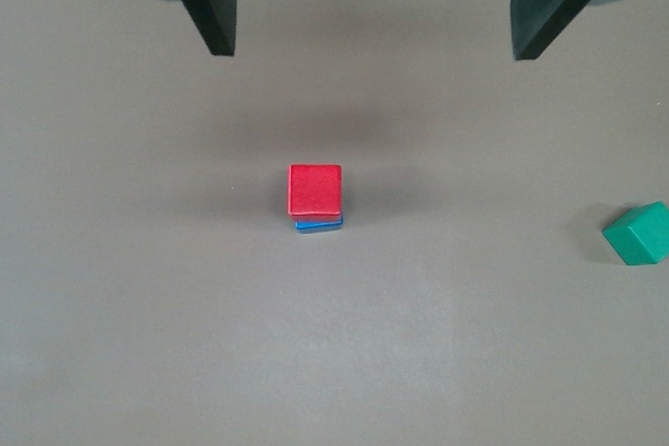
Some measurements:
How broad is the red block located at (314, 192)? 5.0 centimetres
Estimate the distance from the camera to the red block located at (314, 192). 44.3 centimetres
